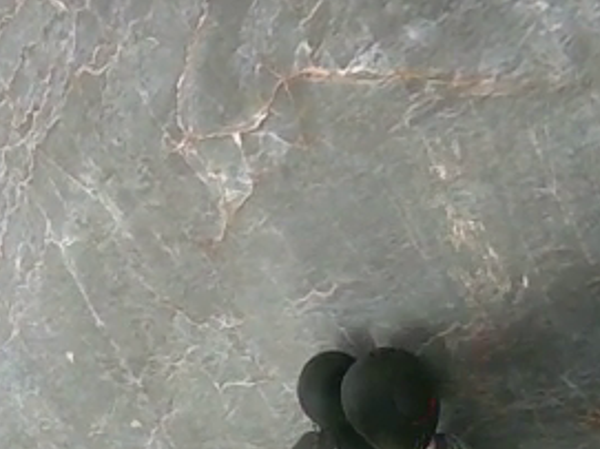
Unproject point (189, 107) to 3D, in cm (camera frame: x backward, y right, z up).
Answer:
(-16.4, -2.0, 2.1)

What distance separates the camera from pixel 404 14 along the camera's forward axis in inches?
4.93

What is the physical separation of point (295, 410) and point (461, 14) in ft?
0.289

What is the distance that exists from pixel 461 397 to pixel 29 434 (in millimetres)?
171

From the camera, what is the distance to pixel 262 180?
0.515 feet

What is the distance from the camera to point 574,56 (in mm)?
109

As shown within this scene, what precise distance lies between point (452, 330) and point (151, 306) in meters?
0.082

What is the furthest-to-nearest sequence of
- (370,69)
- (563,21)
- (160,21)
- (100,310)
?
(100,310)
(160,21)
(370,69)
(563,21)

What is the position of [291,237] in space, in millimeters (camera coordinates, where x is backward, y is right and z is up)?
(-156, -1, -3)

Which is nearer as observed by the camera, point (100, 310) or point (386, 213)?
point (386, 213)

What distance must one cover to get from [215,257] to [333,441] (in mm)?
46

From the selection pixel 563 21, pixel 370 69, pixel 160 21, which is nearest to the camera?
pixel 563 21

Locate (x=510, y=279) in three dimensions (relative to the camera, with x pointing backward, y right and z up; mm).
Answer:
(-126, 31, -8)

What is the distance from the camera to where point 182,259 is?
18.2 centimetres

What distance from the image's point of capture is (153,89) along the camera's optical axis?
0.169 metres

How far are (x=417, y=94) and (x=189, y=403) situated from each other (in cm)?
10.2

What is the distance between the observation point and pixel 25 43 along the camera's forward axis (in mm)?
194

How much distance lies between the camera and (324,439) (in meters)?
0.139

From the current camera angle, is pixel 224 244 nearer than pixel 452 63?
No

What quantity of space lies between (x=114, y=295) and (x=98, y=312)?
1.1 centimetres

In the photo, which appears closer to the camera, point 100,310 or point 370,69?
point 370,69

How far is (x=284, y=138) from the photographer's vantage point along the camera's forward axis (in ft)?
0.491

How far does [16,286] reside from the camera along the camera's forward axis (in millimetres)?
237
